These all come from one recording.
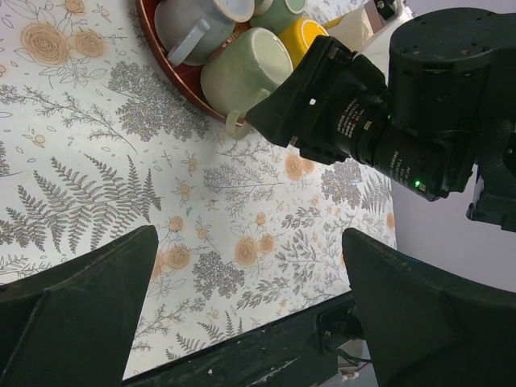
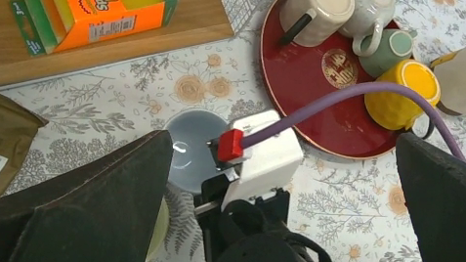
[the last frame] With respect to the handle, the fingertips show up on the left side of the frame.
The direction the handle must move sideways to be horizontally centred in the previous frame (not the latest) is right.
